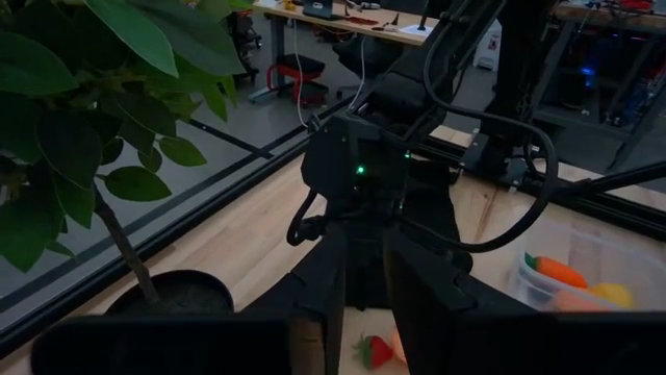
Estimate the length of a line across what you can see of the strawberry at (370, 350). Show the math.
Real size ≈ 3.4 cm
Opposite edges: (360, 358), (384, 341)
Size in pixels = sqrt((384 - 360)^2 + (358 - 341)^2) = 29 px
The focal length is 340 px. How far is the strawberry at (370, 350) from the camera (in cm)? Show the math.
Distance = focal length * real size / size in pixels = 340 * 3.4 / 29 = 39.9 cm
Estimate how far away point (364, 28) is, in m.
2.158
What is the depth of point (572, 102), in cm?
246.9
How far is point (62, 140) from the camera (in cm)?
11.8
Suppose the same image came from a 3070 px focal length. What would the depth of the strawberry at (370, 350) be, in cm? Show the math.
Distance = focal length * real size / size in pixels = 3070 * 3.4 / 29 = 359.9 cm
